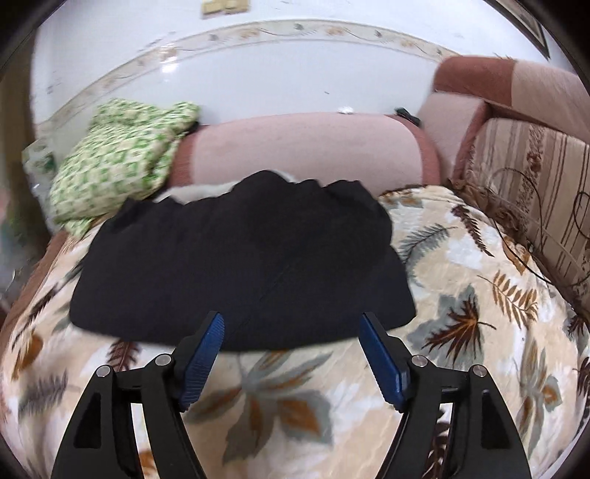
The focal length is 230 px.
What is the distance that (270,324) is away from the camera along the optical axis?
209mm

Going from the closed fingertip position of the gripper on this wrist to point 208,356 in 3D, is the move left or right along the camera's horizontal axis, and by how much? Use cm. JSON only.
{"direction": "left", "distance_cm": 3.8}

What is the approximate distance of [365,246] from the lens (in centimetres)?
23.8

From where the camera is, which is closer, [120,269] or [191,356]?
[191,356]

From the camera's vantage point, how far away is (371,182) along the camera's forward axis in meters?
0.541

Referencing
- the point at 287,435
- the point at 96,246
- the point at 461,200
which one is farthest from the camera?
the point at 461,200

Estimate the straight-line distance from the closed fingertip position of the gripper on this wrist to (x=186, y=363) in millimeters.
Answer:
71

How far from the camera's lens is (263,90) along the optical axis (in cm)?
62.3

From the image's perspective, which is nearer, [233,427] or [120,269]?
[233,427]

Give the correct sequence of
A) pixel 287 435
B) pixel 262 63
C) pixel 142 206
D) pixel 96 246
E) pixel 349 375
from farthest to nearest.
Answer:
pixel 262 63, pixel 142 206, pixel 96 246, pixel 349 375, pixel 287 435

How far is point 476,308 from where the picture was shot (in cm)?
23.9

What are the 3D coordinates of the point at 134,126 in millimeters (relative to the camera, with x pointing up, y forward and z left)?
(421, 523, 519)

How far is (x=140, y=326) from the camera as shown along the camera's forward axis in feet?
0.670

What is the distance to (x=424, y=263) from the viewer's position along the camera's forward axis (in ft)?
1.086

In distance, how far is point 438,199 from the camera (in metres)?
0.500

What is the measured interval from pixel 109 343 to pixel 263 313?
9.84 inches

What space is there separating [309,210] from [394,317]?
0.166 m

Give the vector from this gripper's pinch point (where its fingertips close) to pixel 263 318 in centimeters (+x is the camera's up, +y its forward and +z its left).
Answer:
(-2.4, 7.8, 2.7)

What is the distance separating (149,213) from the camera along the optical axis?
306 mm

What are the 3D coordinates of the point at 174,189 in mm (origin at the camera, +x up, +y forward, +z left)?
(134, 414, 244)

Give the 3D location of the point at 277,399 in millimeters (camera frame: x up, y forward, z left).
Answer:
(-149, 198, 15)

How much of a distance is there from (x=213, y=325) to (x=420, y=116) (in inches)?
37.52

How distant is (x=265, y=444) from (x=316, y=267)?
0.185 meters

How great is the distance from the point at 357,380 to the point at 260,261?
16.4 cm

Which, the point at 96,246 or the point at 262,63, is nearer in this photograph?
the point at 96,246

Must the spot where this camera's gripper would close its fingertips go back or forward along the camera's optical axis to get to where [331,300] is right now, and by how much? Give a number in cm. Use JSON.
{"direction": "forward", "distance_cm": 8.6}

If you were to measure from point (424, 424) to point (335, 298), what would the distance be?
17.5 centimetres
